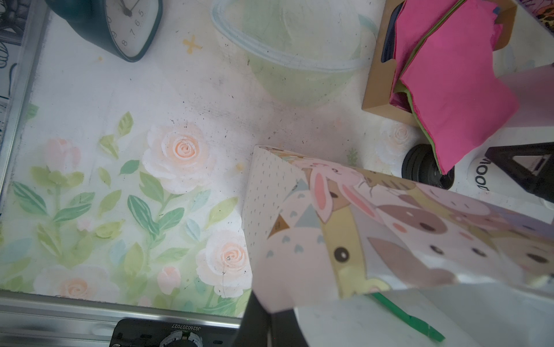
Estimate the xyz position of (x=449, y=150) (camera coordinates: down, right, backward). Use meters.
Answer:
(-0.028, 0.298, -0.322)

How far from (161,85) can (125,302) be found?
296 millimetres

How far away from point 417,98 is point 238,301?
0.425 meters

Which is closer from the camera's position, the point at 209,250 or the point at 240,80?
the point at 240,80

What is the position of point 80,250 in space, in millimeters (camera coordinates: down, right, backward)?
(104, -255, -261)

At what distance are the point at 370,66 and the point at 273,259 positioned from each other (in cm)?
35.9

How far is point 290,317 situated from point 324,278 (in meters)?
0.017

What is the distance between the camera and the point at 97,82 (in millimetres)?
242

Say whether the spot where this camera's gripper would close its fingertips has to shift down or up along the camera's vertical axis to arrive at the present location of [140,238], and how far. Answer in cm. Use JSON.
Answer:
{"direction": "down", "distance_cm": 4.4}

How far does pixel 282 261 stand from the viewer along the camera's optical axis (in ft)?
0.267

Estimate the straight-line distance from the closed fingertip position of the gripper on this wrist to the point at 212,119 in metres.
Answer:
0.235

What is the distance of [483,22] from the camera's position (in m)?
0.321

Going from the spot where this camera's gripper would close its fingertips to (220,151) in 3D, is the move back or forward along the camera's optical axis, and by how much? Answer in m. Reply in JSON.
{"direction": "forward", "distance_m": 0.194}

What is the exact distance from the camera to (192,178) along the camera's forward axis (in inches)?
11.19

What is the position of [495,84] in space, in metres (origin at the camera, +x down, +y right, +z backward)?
(-0.139, 0.403, -0.348)

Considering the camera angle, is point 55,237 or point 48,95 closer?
point 48,95

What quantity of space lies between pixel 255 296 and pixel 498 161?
17.19 inches

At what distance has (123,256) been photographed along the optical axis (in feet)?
0.902

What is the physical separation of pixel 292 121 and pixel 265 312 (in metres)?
0.273

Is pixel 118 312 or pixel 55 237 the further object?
pixel 118 312

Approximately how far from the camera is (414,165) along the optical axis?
1.143 ft

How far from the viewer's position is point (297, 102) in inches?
12.14

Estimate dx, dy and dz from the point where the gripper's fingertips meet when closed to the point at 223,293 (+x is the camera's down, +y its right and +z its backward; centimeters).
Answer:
(14.1, -7.8, -22.3)

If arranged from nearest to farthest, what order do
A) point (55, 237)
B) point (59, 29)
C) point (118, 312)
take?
point (59, 29) < point (55, 237) < point (118, 312)

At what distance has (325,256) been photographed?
7.8 cm

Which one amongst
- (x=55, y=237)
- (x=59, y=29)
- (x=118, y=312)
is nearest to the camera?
(x=59, y=29)

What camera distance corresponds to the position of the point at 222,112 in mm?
283
